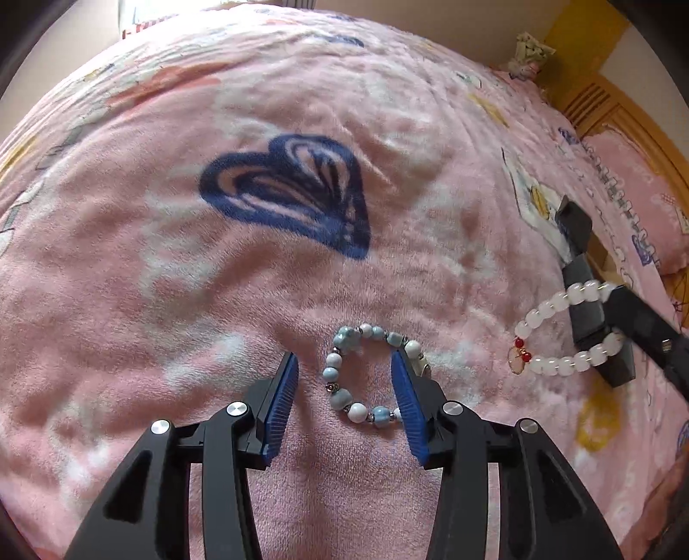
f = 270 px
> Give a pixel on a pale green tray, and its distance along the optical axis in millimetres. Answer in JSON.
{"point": null, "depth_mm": null}
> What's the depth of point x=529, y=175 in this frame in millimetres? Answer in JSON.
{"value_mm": 300}
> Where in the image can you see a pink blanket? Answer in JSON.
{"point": [301, 280]}
